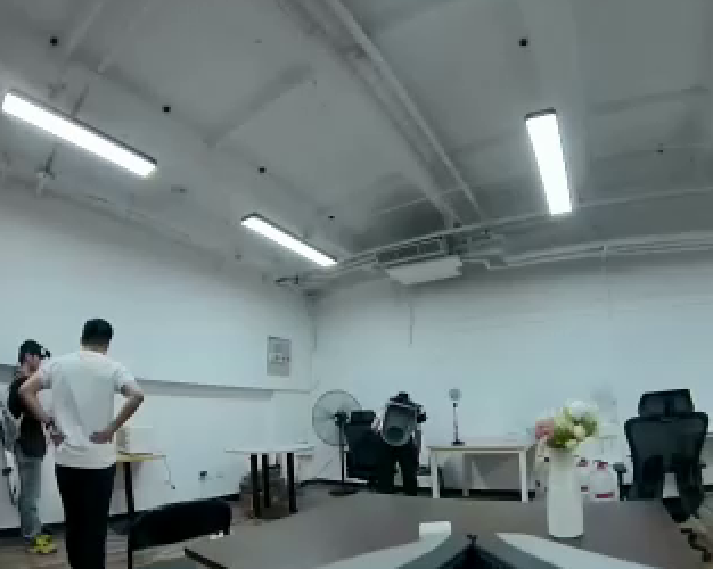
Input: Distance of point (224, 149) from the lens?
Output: 332.0 centimetres
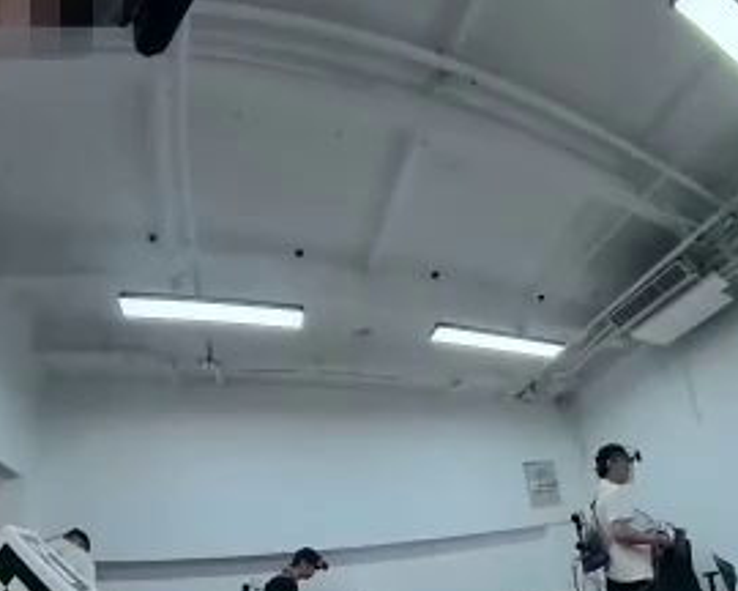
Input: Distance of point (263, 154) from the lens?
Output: 274.0 centimetres
